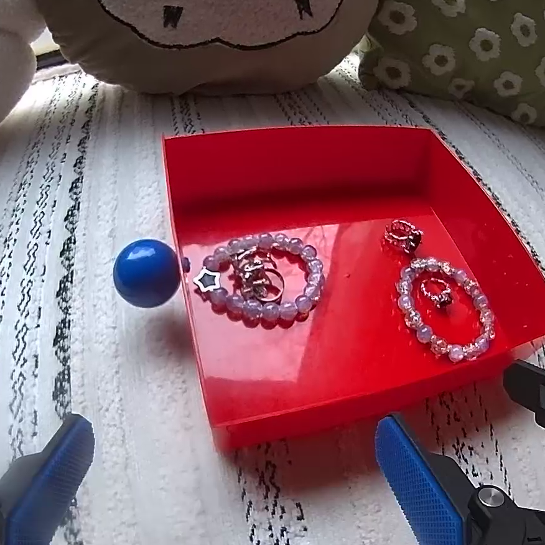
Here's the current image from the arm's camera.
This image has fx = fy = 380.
Relative to the photo, should the red tray near (293, 155) be pushed down or up so it arrives at the blue ball? down
Looking at the gripper camera image, is the blue ball narrower than 1 cm? True or false? False
Given that the red tray near (293, 155) won't move, must the blue ball go left or right to reach it? right
